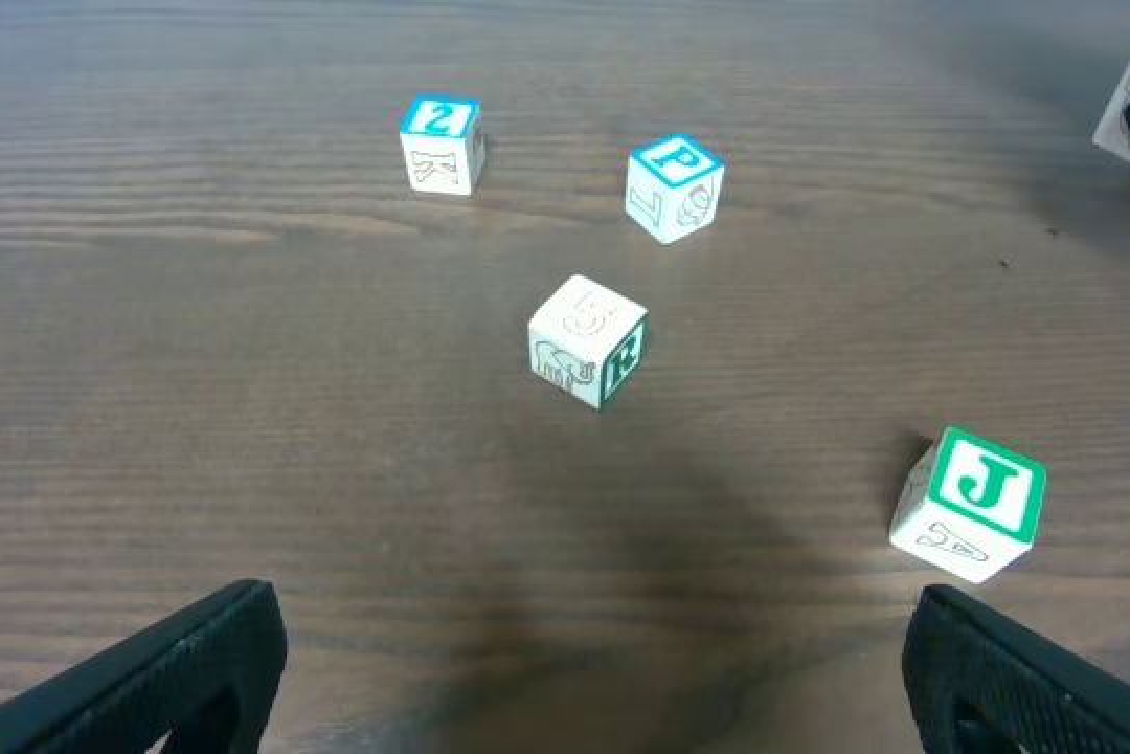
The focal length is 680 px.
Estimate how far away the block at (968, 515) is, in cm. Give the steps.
Real size ≈ 4.0 cm
Edges: (945, 568), (998, 447)
Size in pixels = √((998 − 945)² + (568 − 447)²) = 132 px
Depth = focal length × real size / size in pixels = 680 × 4.0 / 132 = 20.6 cm
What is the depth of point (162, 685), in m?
0.071
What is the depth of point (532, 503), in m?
0.223
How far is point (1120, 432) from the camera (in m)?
0.245
